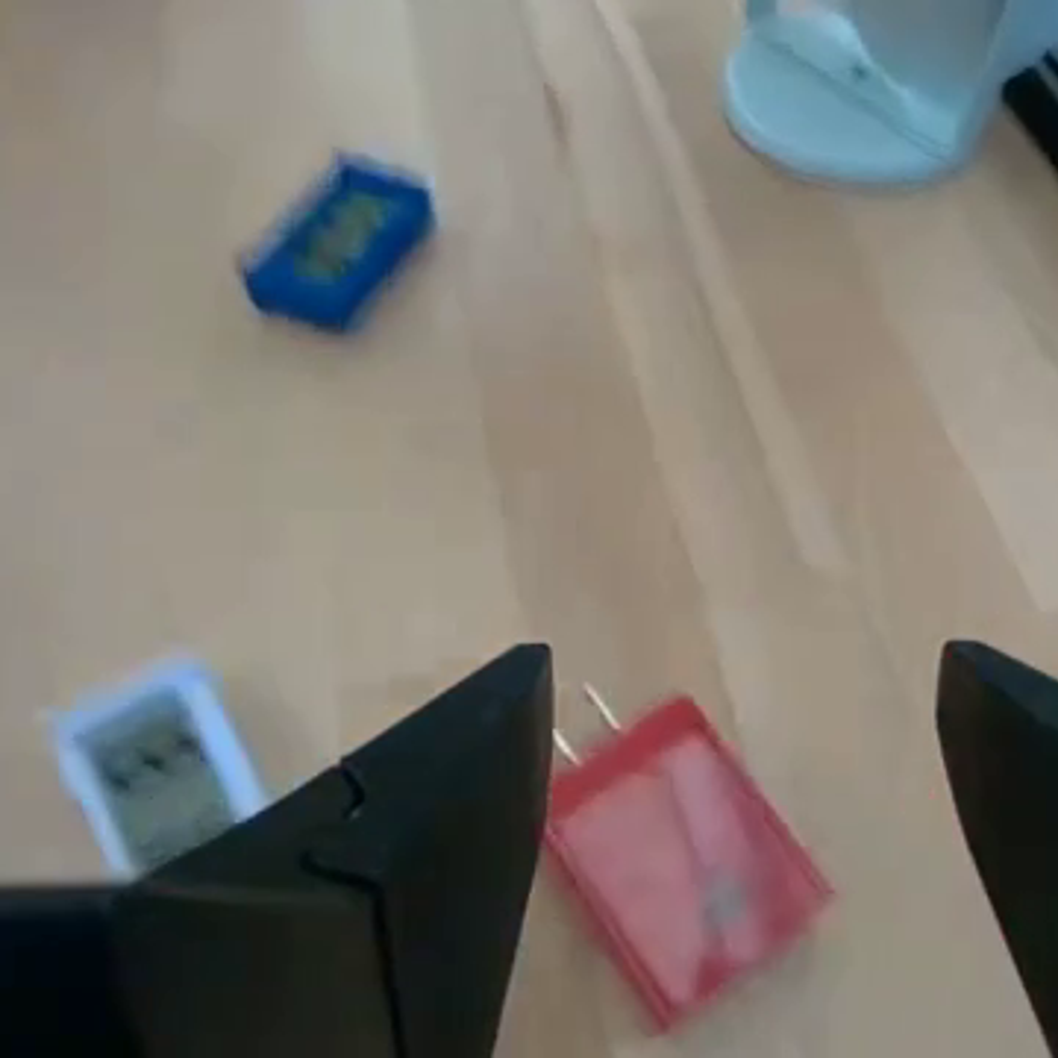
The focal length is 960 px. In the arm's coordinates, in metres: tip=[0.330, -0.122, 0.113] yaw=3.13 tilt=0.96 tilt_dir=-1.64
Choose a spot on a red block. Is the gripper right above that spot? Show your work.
Red block: pixel (677, 853)
Going straight down, the gripper lands at: (675, 901)
Gap right in the image ~ 0.000 m
Gap up in the image ~ 0.009 m
Image right, in the arm's axes = (cos(yaw), sin(yaw)) = (cos(3.13), sin(3.13)) = (-1.000, 0.012)
Image up, in the arm's axes = (-sin(yaw), cos(yaw)) = (-0.012, -1.000)
Move = gap right * image right + gap up * image up = 0.000 * (-1.000, 0.012) + 0.009 * (-0.012, -1.000) = (0.000, -0.009) m
Goal = tip + move = (0.330, -0.122) + (0.000, -0.009) = (0.330, -0.131) m
Length of the move = sqrt(0.000**2 + (-0.009)**2) = 0.009 m
Lined up (within 0.02 m)? 0.009 < 0.02, so yes
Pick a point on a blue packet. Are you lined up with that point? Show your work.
Blue packet: pixel (342, 239)
Going straight down, the gripper lands at: (675, 901)
Gap right in the image ~ -0.107 m
Gap up in the image ~ 0.201 m
Image right, in the arm's axes = (cos(yaw), sin(yaw)) = (cos(3.13), sin(3.13)) = (-1.000, 0.012)
Image up, in the arm's axes = (-sin(yaw), cos(yaw)) = (-0.012, -1.000)
Move = gap right * image right + gap up * image up = -0.107 * (-1.000, 0.012) + 0.201 * (-0.012, -1.000) = (0.105, -0.202) m
Goal = tip + move = (0.330, -0.122) + (0.105, -0.202) = (0.435, -0.324) m
Length of the move = sqrt(0.105**2 + (-0.202)**2) = 0.228 m
Lined up (within 0.02 m)? 0.228 >= 0.02, so no
